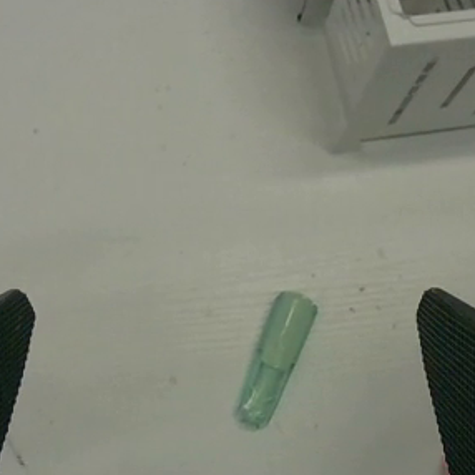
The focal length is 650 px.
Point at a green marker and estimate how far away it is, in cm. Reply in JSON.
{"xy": [293, 314], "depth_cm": 40.2}
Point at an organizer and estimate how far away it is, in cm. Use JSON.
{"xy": [450, 32], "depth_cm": 33.9}
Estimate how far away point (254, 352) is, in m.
0.403
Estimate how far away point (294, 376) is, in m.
0.401
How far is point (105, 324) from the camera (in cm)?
39.8
